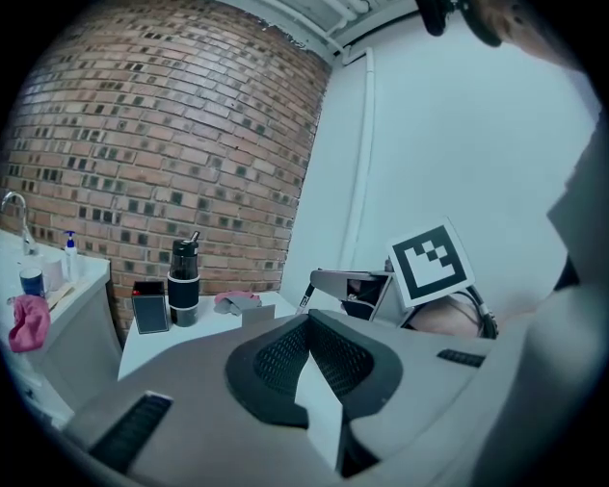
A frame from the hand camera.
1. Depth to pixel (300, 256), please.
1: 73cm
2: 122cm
1
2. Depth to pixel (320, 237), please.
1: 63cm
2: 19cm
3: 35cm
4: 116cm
1
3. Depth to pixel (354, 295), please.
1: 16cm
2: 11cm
1
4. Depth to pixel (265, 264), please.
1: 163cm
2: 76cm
2
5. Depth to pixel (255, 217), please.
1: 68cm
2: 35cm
1
